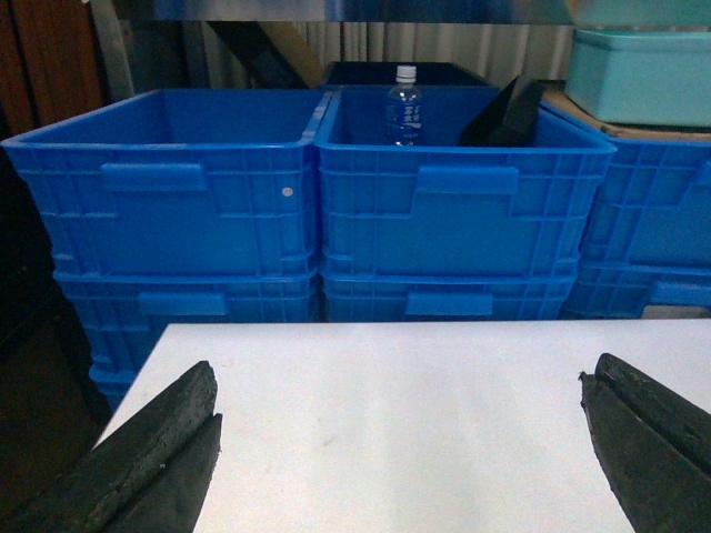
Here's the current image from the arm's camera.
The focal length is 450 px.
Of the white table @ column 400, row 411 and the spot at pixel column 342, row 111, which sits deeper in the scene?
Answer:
The spot at pixel column 342, row 111
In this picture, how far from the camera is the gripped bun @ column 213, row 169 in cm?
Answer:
I can't find the gripped bun in this picture.
